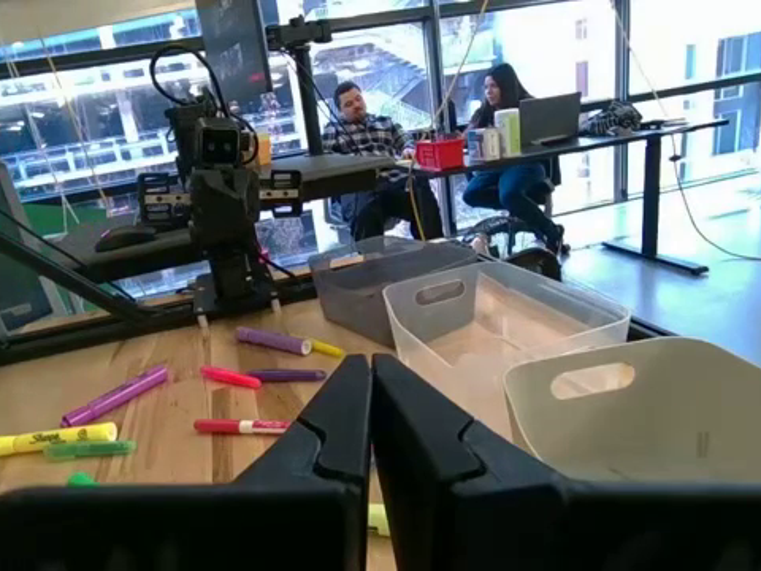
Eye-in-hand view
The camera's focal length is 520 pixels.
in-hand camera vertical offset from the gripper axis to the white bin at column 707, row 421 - down 13.9 centimeters
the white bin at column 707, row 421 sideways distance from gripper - right 23.4 centimeters
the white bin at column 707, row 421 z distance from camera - 32.6 centimeters
